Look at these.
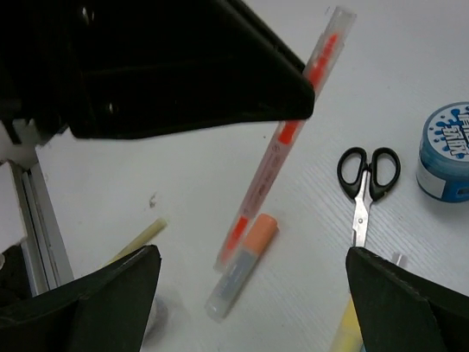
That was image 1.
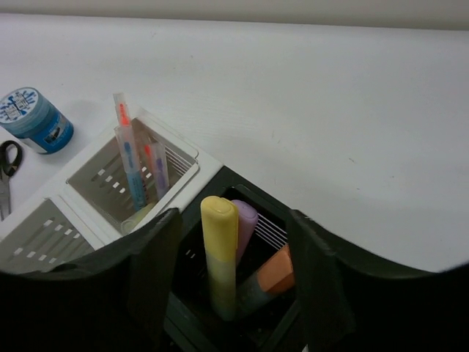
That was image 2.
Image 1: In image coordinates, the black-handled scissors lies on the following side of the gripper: right.
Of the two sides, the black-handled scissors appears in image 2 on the left.
